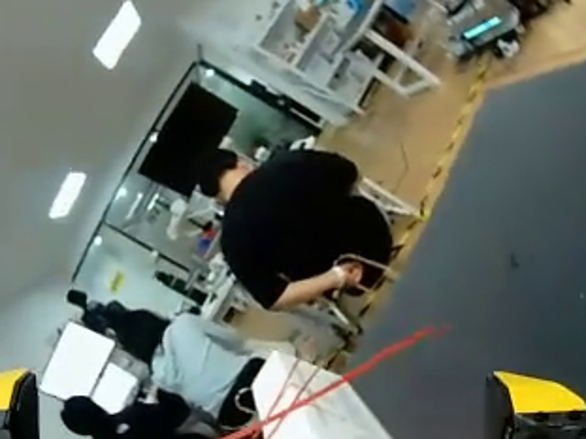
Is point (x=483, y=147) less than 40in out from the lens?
Yes.
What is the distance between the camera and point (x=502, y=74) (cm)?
197.6cm.
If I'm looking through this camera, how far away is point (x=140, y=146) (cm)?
595.4cm.
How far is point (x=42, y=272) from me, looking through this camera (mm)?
4790mm.
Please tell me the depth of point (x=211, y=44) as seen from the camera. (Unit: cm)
456.9cm.
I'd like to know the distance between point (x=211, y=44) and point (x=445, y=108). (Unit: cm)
325.1cm.
